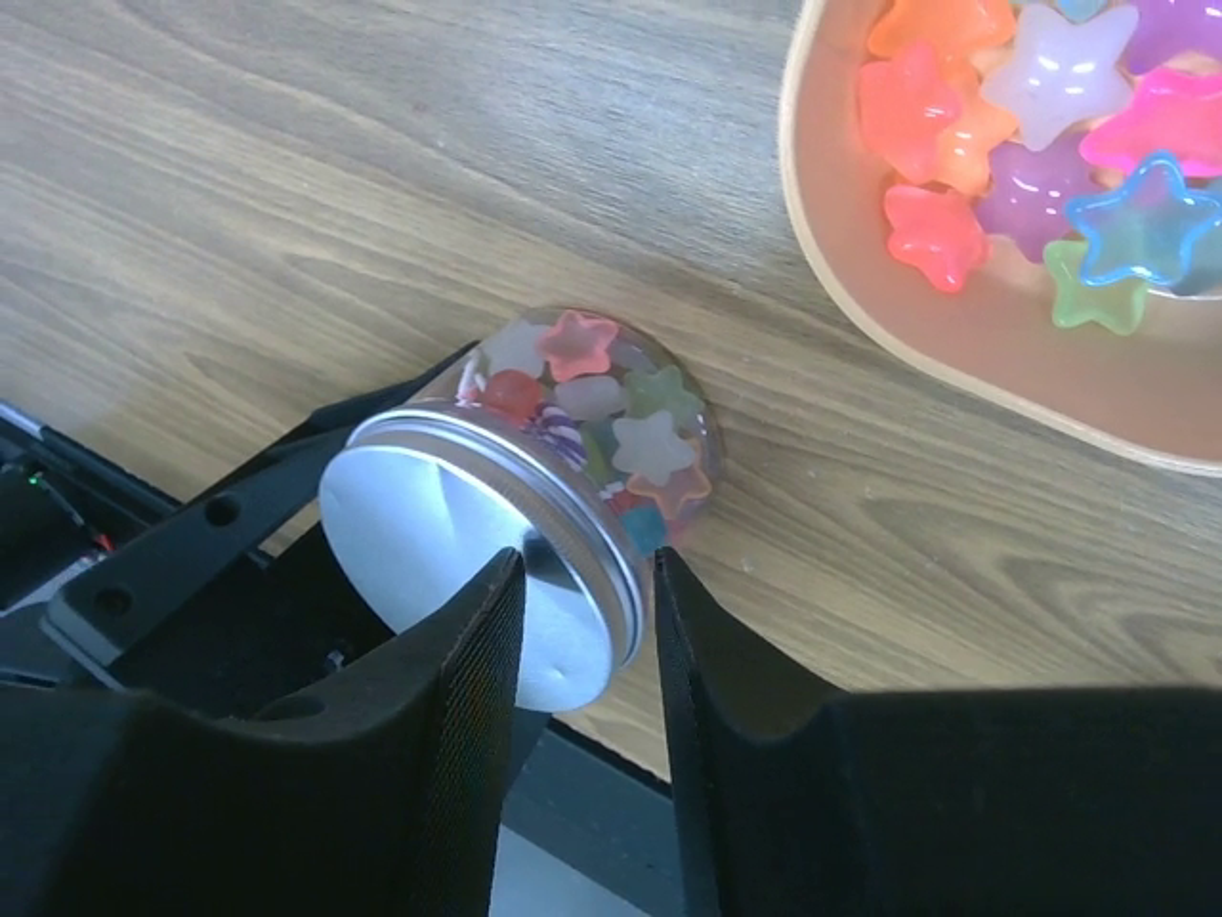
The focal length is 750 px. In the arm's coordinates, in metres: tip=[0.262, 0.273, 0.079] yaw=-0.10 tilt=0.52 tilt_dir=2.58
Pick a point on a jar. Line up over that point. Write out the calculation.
Jar: at (566, 447)
Where the gripper would land: (641, 487)
Error right in the picture ≈ -0.013 m
Error up in the picture ≈ 0.013 m
Picture right, in the arm's axes = (cos(yaw), sin(yaw)) = (cos(-0.10), sin(-0.10)) = (0.995, -0.100)
Picture up, in the arm's axes = (-sin(yaw), cos(yaw)) = (0.100, 0.995)
Move = error right * picture right + error up * picture up = -0.013 * (0.995, -0.100) + 0.013 * (0.100, 0.995) = (-0.012, 0.014) m
Goal = tip + move = (0.262, 0.273) + (-0.012, 0.014) = (0.250, 0.287) m
Distance to move = sqrt((-0.012)^2 + 0.014^2) = 0.018 m
Lined up before the move (within 0.02 m)? 0.018 < 0.02, so yes
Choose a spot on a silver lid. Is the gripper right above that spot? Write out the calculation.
Silver lid: at (430, 488)
Where the gripper would land: (641, 487)
Error right in the picture ≈ -0.035 m
Error up in the picture ≈ 0.009 m
Picture right, in the arm's axes = (cos(yaw), sin(yaw)) = (cos(-0.10), sin(-0.10)) = (0.995, -0.100)
Picture up, in the arm's axes = (-sin(yaw), cos(yaw)) = (0.100, 0.995)
Move = error right * picture right + error up * picture up = -0.035 * (0.995, -0.100) + 0.009 * (0.100, 0.995) = (-0.034, 0.012) m
Goal = tip + move = (0.262, 0.273) + (-0.034, 0.012) = (0.228, 0.285) m
Distance to move = sqrt((-0.034)^2 + 0.012^2) = 0.036 m
Lined up (within 0.02 m)? 0.036 >= 0.02, so no
